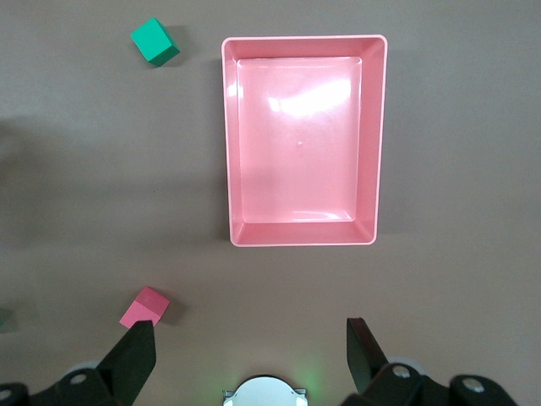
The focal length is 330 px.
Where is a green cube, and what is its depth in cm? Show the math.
Pixel: (153, 40)
Edge pixels: (141, 52), (168, 33)
Size in the image = √((168 - 141)² + (52 - 33)²) = 33 px
True size ≈ 5.3 cm
Distance from the camera = focal length · true size / size in the image = 330 · 5.3 / 33 = 53.0 cm
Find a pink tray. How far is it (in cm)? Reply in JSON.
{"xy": [303, 96], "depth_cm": 58.1}
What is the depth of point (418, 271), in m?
0.660
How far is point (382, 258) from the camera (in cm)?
65.4
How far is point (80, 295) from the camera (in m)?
0.677
